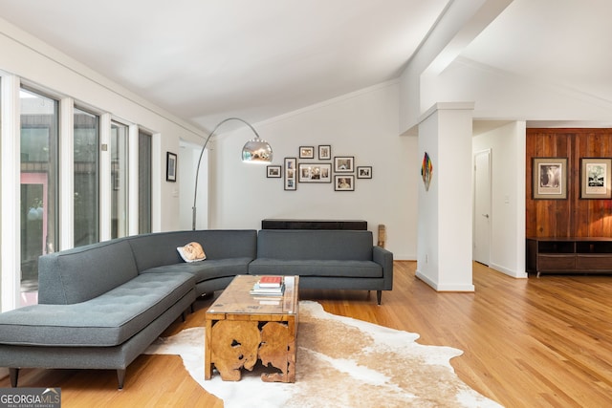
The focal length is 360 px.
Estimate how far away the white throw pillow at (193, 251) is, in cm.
437.9
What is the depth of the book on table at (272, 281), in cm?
299.3
